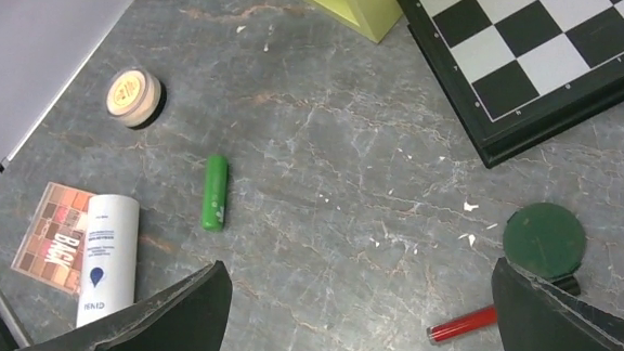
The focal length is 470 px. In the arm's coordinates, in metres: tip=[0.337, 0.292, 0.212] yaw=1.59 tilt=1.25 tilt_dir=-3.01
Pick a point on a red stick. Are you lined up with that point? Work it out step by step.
Red stick: at (483, 316)
Where the gripper would land if it went straight down: (455, 333)
Offset right in the image ≈ 0.020 m
Offset up in the image ≈ 0.011 m
Image right, in the arm's axes = (cos(yaw), sin(yaw)) = (cos(1.59), sin(1.59)) = (-0.019, 1.000)
Image up, in the arm's axes = (-sin(yaw), cos(yaw)) = (-1.000, -0.019)
Move = offset right × image right + offset up × image up = 0.020 × (-0.019, 1.000) + 0.011 × (-1.000, -0.019) = (-0.011, 0.020) m
New position = tip + move = (0.337, 0.292) + (-0.011, 0.020) = (0.326, 0.312) m
Length of the move = √((-0.011)² + 0.020²) = 0.023 m
Lined up (within 0.02 m)? 0.023 ≥ 0.02, so no
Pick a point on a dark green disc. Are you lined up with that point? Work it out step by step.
Dark green disc: at (544, 230)
Where the gripper would land if it went straight down: (455, 333)
Offset right in the image ≈ 0.065 m
Offset up in the image ≈ 0.067 m
Image right, in the arm's axes = (cos(yaw), sin(yaw)) = (cos(1.59), sin(1.59)) = (-0.019, 1.000)
Image up, in the arm's axes = (-sin(yaw), cos(yaw)) = (-1.000, -0.019)
Move = offset right × image right + offset up × image up = 0.065 × (-0.019, 1.000) + 0.067 × (-1.000, -0.019) = (-0.068, 0.064) m
New position = tip + move = (0.337, 0.292) + (-0.068, 0.064) = (0.269, 0.356) m
Length of the move = √((-0.068)² + 0.064²) = 0.093 m
Lined up (within 0.02 m)? 0.093 ≥ 0.02, so no
